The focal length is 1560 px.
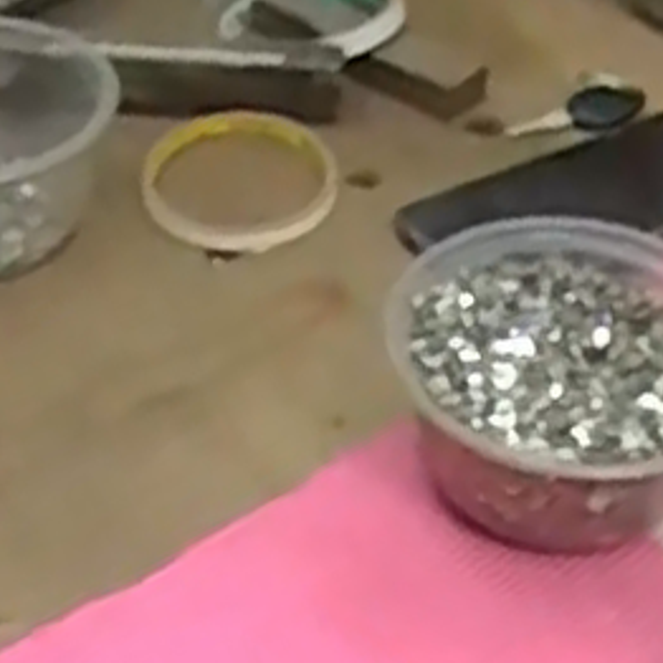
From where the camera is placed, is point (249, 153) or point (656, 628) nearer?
point (656, 628)

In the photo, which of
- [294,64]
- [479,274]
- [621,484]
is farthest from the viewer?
[294,64]

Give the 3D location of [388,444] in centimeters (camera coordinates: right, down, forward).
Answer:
(1.9, 3.9, 53.4)

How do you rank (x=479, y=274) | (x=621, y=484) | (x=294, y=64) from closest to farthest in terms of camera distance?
(x=621, y=484) → (x=479, y=274) → (x=294, y=64)

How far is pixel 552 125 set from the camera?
703 millimetres

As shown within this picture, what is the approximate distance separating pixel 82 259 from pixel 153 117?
0.107 meters

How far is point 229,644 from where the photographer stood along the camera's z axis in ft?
1.543

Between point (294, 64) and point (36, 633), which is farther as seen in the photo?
point (294, 64)

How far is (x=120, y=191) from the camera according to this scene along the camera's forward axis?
2.080ft

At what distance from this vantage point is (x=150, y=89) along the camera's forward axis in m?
0.690

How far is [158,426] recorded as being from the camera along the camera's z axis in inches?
21.89

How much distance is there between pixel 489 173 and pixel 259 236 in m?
0.106

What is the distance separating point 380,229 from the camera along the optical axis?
2.094 feet

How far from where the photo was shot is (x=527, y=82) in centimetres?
73.3

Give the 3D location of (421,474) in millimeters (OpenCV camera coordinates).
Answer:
(30, 48, 519)

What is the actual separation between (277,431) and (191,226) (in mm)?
121

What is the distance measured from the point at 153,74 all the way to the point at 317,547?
27.1 cm

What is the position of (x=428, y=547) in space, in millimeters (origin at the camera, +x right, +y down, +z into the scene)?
(31, 69, 500)

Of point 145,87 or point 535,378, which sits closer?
point 535,378

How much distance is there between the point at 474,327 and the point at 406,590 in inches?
3.39

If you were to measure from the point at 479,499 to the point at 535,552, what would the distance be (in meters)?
0.029

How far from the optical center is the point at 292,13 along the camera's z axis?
2.538 ft

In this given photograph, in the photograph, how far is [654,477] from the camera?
46.3 centimetres
